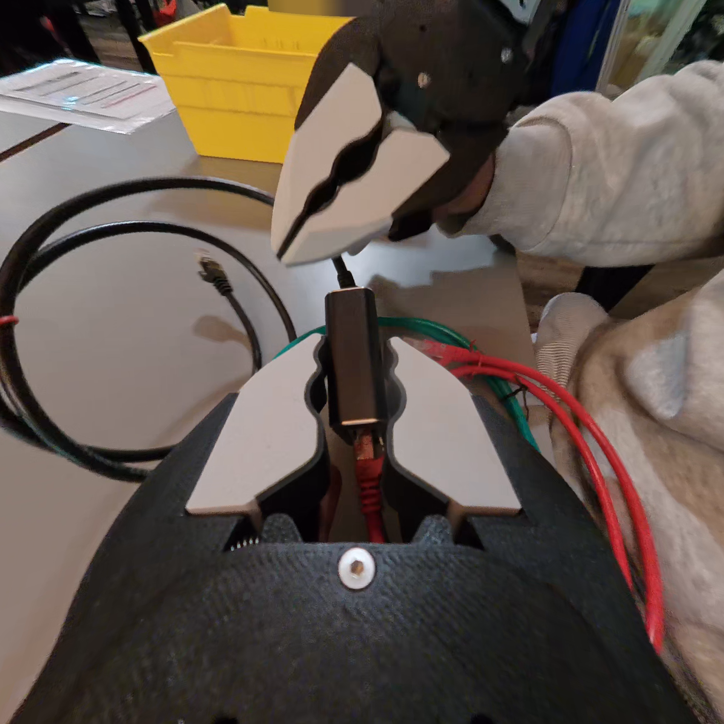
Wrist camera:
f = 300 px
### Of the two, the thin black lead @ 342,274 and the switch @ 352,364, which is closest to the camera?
The switch

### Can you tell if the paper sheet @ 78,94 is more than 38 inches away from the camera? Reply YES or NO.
NO

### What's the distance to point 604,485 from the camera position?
6.7 inches

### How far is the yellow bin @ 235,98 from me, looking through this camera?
12.5 inches

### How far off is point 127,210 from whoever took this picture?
12.1 inches

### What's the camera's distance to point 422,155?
5.6 inches

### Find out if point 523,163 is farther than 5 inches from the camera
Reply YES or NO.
YES

